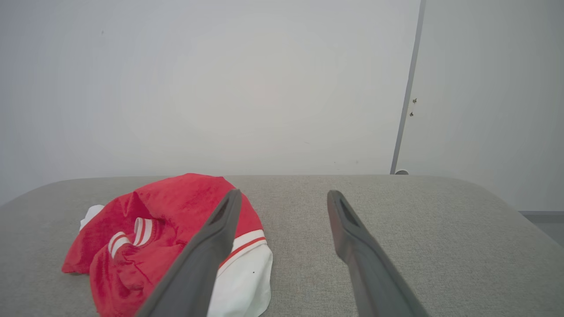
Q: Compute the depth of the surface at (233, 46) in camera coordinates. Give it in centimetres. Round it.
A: around 54 centimetres
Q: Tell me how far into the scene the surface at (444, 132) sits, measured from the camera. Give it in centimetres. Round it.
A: around 62 centimetres
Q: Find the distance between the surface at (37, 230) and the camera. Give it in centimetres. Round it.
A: around 35 centimetres
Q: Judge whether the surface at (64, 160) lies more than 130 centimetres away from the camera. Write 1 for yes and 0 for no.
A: 0
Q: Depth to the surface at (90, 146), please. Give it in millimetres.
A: around 696 millimetres
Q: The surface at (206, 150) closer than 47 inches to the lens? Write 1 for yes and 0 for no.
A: 1
